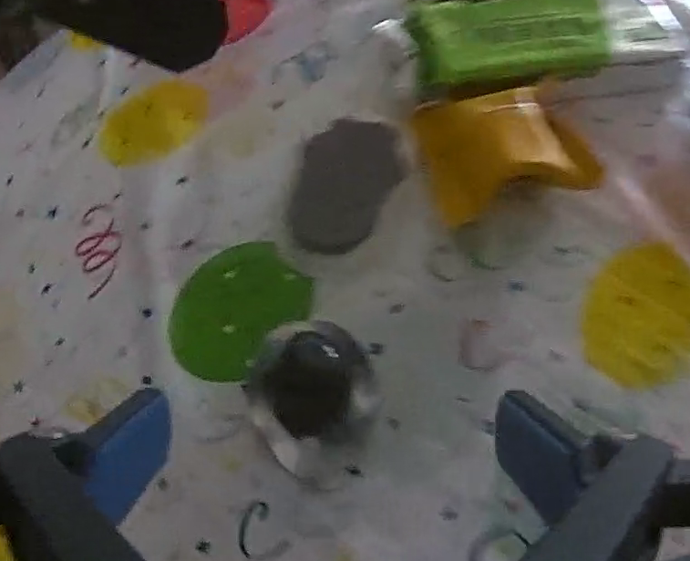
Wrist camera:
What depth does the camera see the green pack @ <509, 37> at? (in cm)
23.7
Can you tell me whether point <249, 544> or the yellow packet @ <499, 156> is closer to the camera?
point <249, 544>
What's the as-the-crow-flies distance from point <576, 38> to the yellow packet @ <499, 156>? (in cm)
7.3
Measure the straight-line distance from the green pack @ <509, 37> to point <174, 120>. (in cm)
13.2
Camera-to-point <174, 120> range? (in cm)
25.5
